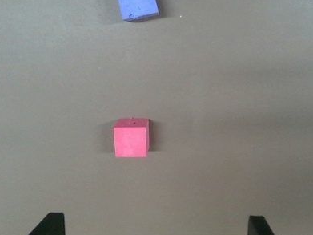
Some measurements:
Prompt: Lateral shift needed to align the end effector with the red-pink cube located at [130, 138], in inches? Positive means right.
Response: -2.9

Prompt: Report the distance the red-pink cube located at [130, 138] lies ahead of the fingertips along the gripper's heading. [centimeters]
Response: 41.2

